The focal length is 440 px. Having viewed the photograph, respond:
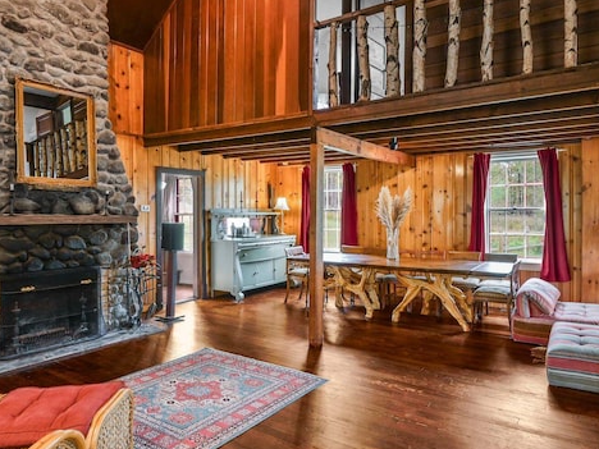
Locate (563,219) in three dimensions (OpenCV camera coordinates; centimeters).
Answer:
(361, -7, 591)

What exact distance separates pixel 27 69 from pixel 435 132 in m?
4.40

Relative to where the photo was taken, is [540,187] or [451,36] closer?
[451,36]

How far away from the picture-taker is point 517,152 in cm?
623

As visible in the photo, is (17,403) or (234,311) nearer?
(17,403)

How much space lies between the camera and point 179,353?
4.35 metres

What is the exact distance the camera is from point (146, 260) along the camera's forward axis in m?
5.51

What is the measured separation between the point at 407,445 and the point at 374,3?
588 cm

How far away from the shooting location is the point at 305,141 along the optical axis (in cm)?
591

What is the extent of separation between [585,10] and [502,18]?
28.8 inches

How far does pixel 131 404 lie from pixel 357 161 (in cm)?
589

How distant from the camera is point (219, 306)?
6517 millimetres

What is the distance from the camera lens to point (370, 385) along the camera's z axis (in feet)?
11.5

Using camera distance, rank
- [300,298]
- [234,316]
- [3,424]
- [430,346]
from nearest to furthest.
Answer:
1. [3,424]
2. [430,346]
3. [234,316]
4. [300,298]

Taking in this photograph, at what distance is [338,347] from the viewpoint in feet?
14.9

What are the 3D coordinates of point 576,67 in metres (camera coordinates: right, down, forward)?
(2.11, -1.20, 3.26)

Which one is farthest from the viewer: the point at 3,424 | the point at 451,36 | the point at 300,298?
the point at 300,298

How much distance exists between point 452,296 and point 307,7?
12.6 feet

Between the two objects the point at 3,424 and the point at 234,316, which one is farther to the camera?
the point at 234,316

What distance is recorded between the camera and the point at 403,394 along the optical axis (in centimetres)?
334

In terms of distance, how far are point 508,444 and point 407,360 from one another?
1.53 metres

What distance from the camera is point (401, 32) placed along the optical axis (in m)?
6.61

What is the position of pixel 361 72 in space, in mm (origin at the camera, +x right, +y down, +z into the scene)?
(641, -1575, 4445)
